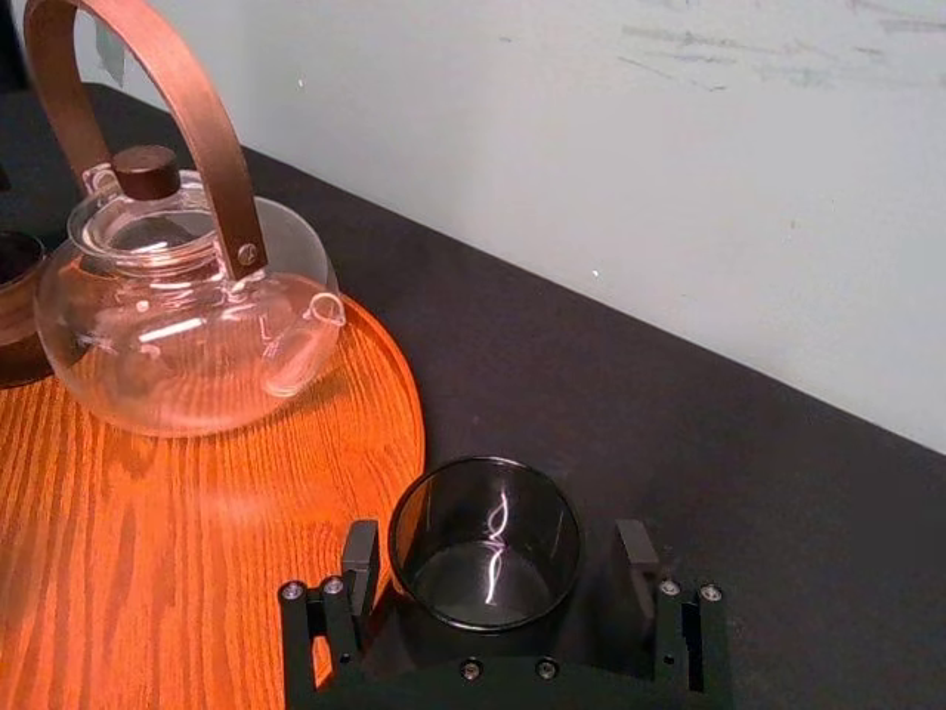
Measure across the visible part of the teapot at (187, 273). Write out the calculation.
Actual span ≈ 16.7 cm
Edges: (179, 38), (194, 435)
Span in the image = √((194 − 179)² + (435 − 38)²) = 397 px
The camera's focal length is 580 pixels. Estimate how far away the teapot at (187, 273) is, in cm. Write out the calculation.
Distance from the camera = focal length × actual span / span in the image = 580 × 16.7 / 397 = 24.4 cm
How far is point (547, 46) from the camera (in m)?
0.33
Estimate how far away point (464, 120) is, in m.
0.40
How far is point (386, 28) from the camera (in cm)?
40.0
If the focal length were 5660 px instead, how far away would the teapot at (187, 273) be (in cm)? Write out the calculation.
Distance from the camera = focal length × actual span / span in the image = 5660 × 16.7 / 397 = 238.1 cm
